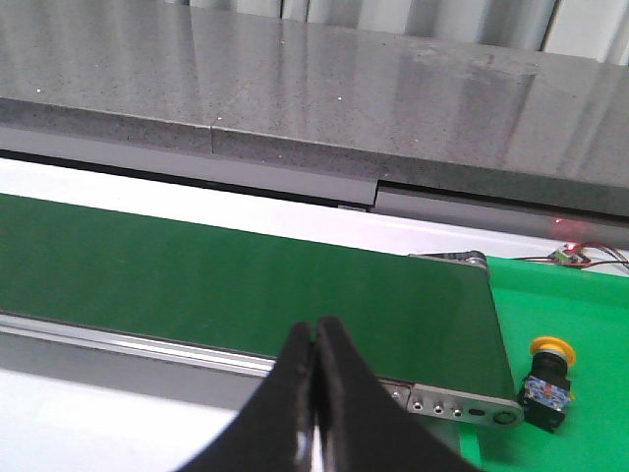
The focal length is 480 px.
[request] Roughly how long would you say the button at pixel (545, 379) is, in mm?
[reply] 81 millimetres
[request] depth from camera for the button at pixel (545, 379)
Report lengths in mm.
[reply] 412 millimetres
